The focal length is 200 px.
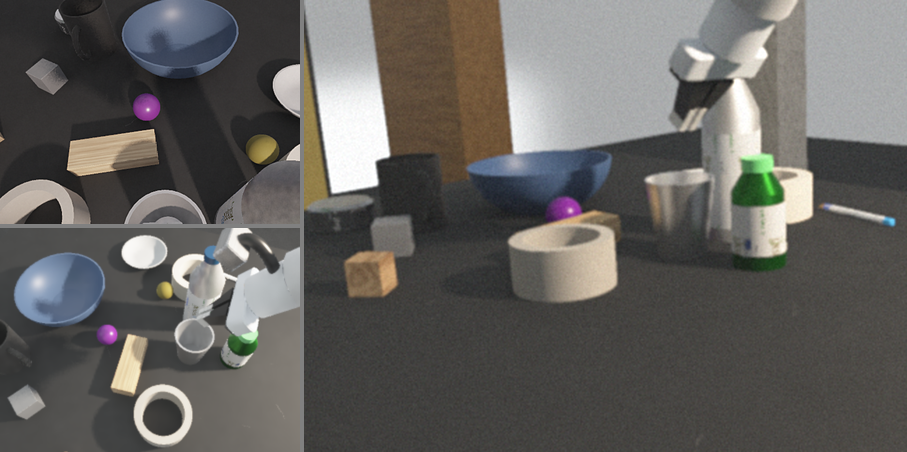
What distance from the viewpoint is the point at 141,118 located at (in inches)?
11.97

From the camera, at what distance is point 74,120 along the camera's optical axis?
13.43 inches

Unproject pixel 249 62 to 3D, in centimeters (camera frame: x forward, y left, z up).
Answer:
(37.4, -18.9, 9.3)

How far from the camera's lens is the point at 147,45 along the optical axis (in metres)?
0.411

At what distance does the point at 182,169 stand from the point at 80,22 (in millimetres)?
295

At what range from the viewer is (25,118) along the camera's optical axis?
0.356 metres

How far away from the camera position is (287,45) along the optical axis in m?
0.390

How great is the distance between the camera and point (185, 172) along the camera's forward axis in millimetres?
269

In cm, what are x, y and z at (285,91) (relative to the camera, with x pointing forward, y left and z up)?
(32.2, -22.6, 3.4)

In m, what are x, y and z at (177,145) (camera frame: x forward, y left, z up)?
(0.293, -0.042, -0.051)

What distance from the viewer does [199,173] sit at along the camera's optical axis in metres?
0.265

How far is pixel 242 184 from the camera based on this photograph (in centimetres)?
25.0

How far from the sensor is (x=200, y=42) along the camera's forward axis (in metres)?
0.409
